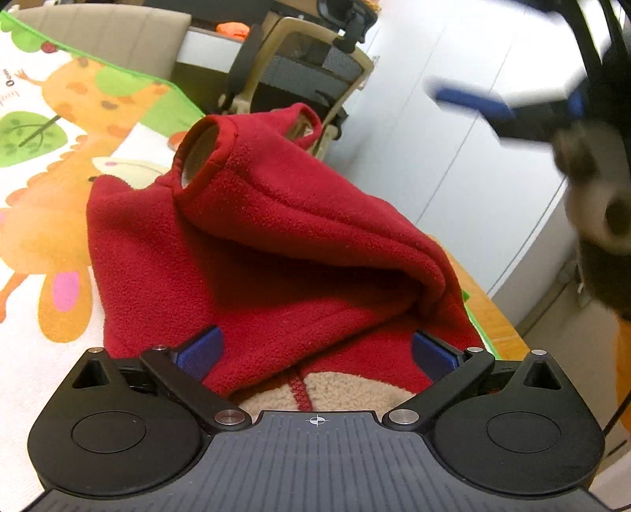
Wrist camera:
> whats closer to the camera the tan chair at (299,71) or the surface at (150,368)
The surface at (150,368)
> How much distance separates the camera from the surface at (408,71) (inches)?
42.6in
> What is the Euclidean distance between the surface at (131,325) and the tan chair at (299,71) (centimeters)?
106.3cm
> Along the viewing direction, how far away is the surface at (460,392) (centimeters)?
6.9cm
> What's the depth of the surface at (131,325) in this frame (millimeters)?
120mm
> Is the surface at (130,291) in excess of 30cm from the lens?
No
